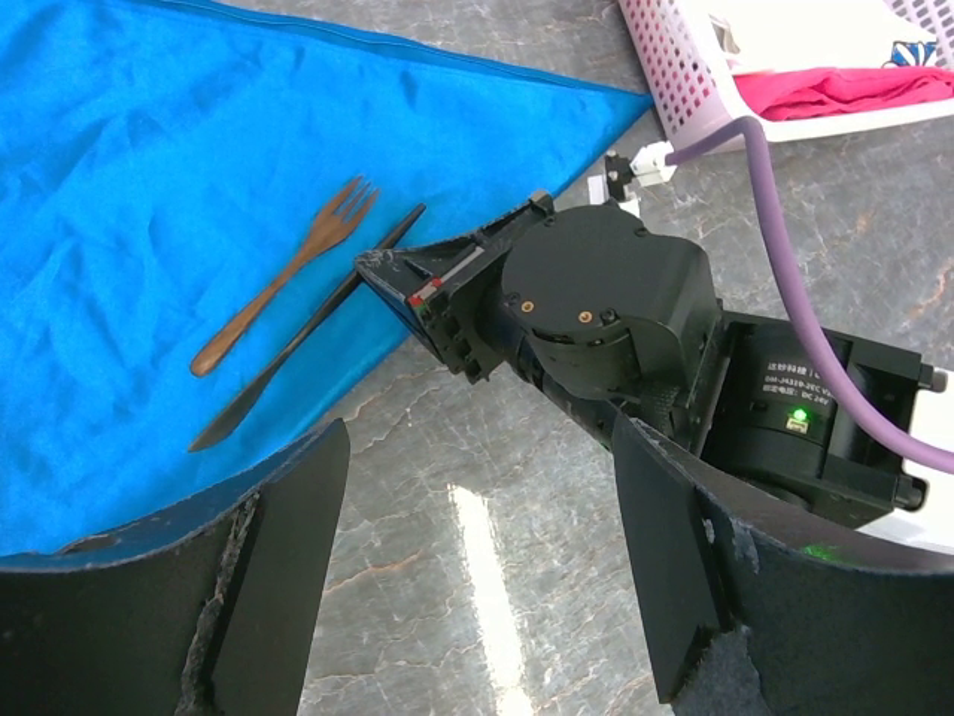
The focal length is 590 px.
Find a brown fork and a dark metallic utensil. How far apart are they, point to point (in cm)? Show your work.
Brown fork: at (346, 209), depth: about 38.7 cm
Dark metallic utensil: at (230, 418), depth: about 34.0 cm
Difference across the image: about 14.5 cm
Depth difference = 38.7 - 34.0 = 4.7 cm
Distance = sqrt(difference across the image^2 + depth difference^2) = sqrt(14.5^2 + 4.7^2) = 15.2 cm
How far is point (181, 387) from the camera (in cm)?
33.7
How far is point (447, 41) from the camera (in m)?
0.44
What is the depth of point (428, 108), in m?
0.42
